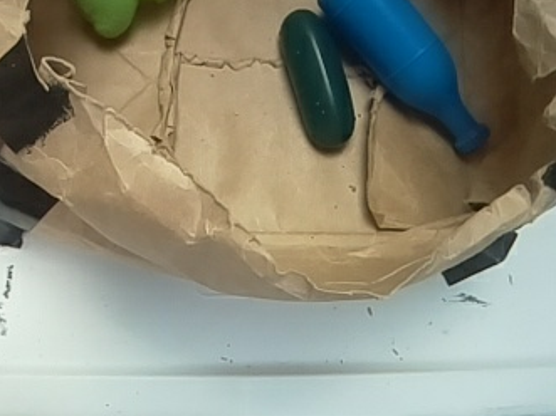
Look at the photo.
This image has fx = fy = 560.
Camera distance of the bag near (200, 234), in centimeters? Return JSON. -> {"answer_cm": 16.4}
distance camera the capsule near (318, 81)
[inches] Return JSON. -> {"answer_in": 11.7}
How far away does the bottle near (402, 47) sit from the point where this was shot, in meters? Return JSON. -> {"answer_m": 0.292}
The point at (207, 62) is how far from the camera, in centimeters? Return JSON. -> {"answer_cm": 30.5}
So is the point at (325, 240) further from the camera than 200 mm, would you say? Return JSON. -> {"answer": true}
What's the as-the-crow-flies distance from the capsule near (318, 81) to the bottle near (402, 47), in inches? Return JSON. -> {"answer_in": 1.6}
